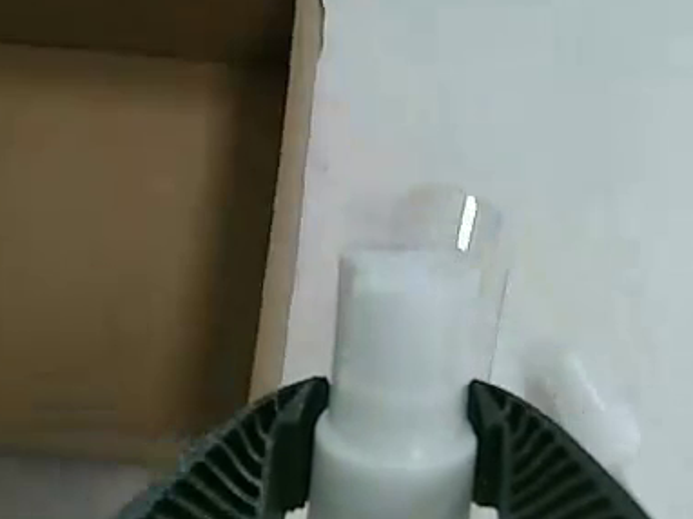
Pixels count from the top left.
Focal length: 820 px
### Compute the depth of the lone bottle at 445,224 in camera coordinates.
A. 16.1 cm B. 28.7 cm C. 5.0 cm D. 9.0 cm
B.

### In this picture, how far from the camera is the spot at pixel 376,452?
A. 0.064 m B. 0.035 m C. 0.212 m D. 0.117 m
D.

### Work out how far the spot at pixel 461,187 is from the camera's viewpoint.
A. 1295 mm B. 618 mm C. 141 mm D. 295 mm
D.

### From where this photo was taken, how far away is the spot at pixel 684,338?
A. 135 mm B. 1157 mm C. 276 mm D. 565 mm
C.

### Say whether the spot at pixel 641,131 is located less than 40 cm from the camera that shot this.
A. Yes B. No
A.

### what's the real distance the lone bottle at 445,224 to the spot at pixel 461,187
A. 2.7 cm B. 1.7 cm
B.

